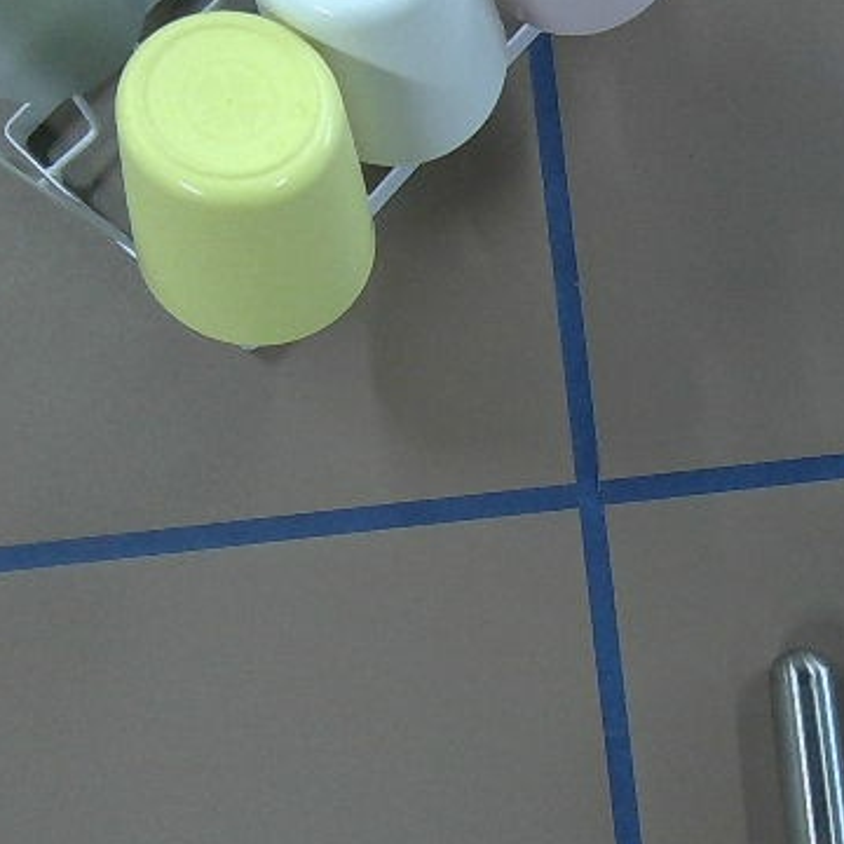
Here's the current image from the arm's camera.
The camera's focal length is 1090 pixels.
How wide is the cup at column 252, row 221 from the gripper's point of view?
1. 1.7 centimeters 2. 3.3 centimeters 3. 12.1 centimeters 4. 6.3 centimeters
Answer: 4
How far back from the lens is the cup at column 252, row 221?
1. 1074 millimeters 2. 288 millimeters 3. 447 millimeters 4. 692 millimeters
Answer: 2
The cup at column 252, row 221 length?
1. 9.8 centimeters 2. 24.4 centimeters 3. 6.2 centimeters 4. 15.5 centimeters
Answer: 1
